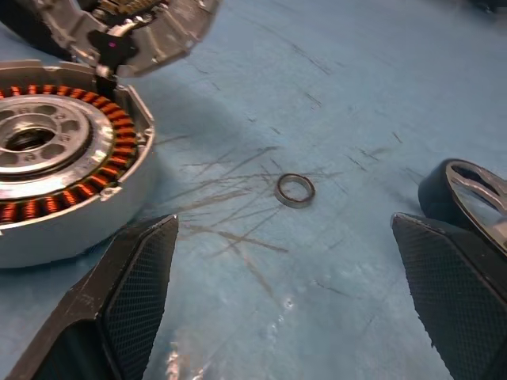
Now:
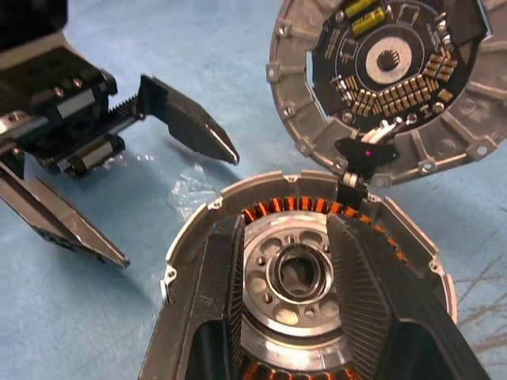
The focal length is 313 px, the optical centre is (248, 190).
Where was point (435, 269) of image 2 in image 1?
[148, 133]
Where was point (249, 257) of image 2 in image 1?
out of view
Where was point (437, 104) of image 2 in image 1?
[161, 4]
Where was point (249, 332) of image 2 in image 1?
out of view
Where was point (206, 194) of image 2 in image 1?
out of view
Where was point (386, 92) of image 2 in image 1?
out of view
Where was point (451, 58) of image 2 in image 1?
out of view
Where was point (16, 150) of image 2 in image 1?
out of view
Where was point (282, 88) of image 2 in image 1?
out of view
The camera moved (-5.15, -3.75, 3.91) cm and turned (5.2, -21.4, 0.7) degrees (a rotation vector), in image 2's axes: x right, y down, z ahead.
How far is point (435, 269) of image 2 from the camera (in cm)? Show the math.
Match in image 1: (148, 133)
Lens distortion: small
Corrected for the turn = (148, 133) rotated by (-5.2, 21.4, -0.7) degrees = (268, 165)
Shift in x = 268 - 435 = -167 px
Pixels from centre = 268 - 248 = 20 px
Depth = (focal length · move right - pixels from centre · move ahead) / shift = (313 · (-5.15) - 20 · 3.91) / (-167) = (-1611.95 - 78.2) / (-167) = -1690.15 / (-167) = 10.1 cm
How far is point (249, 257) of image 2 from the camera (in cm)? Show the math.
Match in image 1: out of view, so can't triangulate
Estimated depth ≈ 11.6 cm
